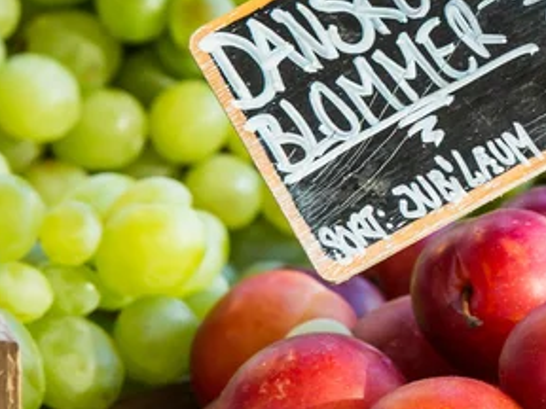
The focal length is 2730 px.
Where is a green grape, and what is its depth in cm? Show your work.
Location: (150, 248)
Edges: (95, 267), (205, 230)
Apparent span = sqrt((205 - 95)**2 + (267 - 230)**2) = 116 px
Physical span ~ 2.3 cm
Depth = focal length * physical span / apparent span = 2730 * 2.3 / 116 = 54.1 cm
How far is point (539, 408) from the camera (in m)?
0.488
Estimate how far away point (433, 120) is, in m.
0.490
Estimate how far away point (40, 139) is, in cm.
58.4
